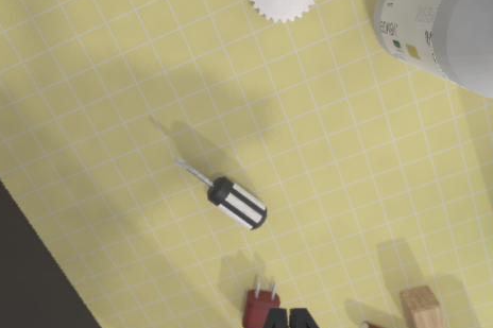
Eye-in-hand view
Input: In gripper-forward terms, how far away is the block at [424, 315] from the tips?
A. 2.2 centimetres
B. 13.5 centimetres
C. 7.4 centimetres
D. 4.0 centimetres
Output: B. 13.5 centimetres
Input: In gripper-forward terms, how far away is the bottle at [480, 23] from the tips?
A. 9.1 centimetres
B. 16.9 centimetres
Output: A. 9.1 centimetres
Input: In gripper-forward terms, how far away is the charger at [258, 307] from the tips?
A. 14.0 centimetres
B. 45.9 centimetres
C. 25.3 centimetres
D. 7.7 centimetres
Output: A. 14.0 centimetres
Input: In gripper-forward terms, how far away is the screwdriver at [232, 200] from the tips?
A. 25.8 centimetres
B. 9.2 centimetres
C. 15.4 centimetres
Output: C. 15.4 centimetres
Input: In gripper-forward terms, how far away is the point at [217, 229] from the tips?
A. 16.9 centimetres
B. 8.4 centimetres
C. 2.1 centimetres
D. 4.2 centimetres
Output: A. 16.9 centimetres
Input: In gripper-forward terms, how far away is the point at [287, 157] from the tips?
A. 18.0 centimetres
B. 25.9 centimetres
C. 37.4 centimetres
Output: A. 18.0 centimetres
